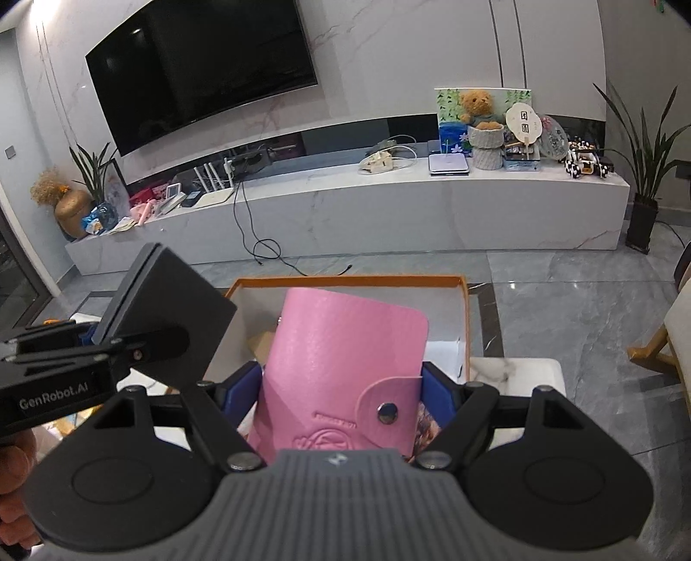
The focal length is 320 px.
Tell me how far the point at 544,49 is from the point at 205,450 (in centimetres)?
144.8

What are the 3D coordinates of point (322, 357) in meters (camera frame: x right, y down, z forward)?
(-0.007, 0.026, 0.125)

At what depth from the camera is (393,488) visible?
0.049m

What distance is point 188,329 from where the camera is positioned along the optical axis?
7.02 inches

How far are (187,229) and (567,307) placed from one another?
164.9 cm

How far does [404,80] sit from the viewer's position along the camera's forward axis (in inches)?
41.35

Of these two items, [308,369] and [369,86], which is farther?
[369,86]

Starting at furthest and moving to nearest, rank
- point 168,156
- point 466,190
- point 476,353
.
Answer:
1. point 168,156
2. point 466,190
3. point 476,353

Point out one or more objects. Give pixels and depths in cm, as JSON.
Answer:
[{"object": "pink wallet", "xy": [345, 370], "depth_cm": 12.3}]

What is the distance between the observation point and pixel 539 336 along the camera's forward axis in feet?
2.737

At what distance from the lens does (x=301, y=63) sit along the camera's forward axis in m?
0.987

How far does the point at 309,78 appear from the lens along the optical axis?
3.367 feet

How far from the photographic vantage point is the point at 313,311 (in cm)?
13.4

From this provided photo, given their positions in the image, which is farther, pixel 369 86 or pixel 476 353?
pixel 369 86

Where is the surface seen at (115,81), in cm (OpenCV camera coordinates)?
(-113.6, -105.9, 108.2)

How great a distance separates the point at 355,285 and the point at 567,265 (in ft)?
3.469

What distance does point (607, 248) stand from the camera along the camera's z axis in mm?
1003

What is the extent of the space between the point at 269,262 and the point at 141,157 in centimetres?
106.6
